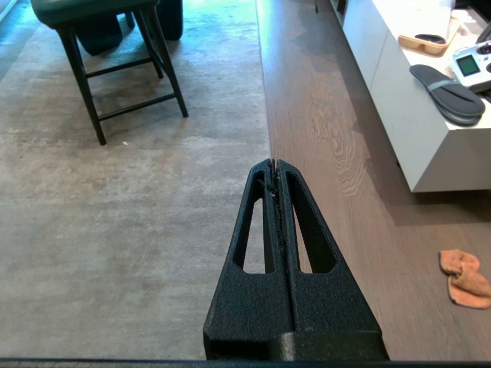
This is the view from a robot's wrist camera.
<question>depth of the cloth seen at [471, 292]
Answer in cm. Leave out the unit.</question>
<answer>102.6</answer>
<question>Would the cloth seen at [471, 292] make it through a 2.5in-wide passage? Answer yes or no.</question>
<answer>no</answer>
